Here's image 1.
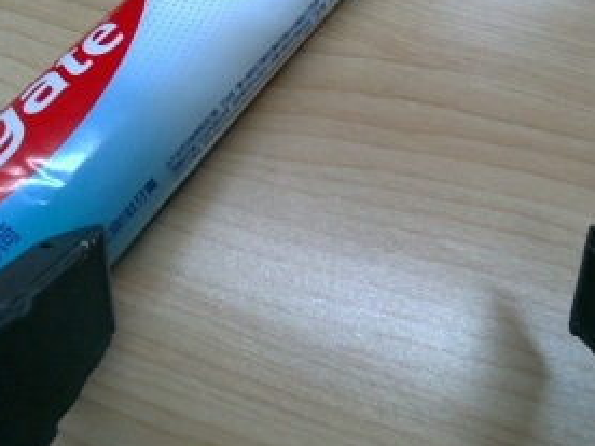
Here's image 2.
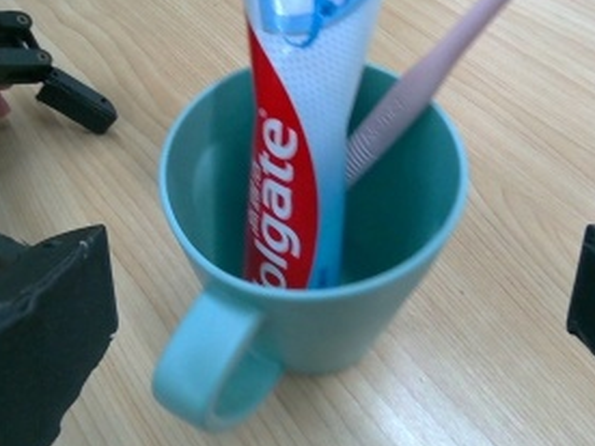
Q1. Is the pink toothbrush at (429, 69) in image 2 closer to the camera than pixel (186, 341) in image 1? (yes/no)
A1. no

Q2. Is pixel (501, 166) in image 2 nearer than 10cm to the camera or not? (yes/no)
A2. no

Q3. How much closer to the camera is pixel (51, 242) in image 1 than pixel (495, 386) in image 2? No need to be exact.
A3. 11cm

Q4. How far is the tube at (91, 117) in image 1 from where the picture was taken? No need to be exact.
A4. 10cm

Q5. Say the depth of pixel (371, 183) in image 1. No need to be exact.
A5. 13cm

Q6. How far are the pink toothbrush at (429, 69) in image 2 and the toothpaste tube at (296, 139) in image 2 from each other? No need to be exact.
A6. 5cm

